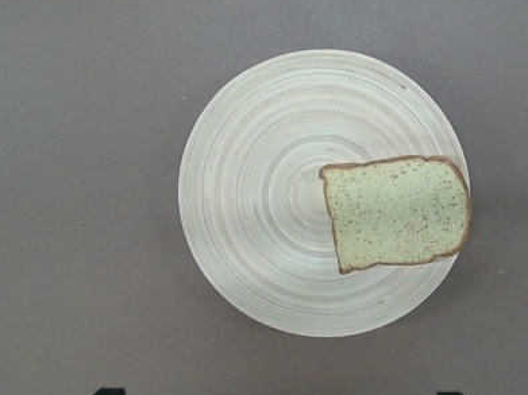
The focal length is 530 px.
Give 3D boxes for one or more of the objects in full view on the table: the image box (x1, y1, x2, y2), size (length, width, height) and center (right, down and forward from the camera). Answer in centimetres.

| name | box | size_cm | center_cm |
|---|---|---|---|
| round white plate | [178, 50, 470, 337] | [29.4, 28.1, 3.5] | [5.6, 0.2, 54.9] |

